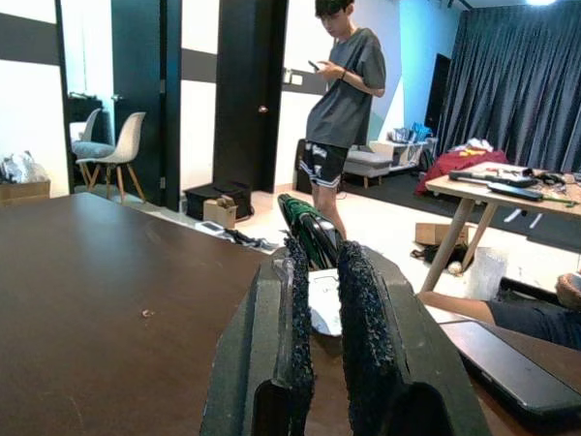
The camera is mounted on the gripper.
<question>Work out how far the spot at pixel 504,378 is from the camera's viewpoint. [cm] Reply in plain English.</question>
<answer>Looking through the camera, the spot at pixel 504,378 is about 37.0cm away.</answer>
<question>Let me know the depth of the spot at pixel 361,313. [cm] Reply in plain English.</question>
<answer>The camera is separated from the spot at pixel 361,313 by 8.0cm.</answer>
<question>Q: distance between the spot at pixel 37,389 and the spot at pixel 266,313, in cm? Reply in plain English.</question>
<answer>From the spot at pixel 37,389 to the spot at pixel 266,313 it is 35.2cm.</answer>
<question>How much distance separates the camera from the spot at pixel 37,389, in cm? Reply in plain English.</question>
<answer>From the lens, the spot at pixel 37,389 is about 32.8cm away.</answer>
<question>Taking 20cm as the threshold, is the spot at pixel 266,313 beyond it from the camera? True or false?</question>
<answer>False</answer>
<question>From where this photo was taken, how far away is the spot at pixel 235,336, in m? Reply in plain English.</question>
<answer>The estimated depth of the spot at pixel 235,336 from the camera is 0.075m.</answer>
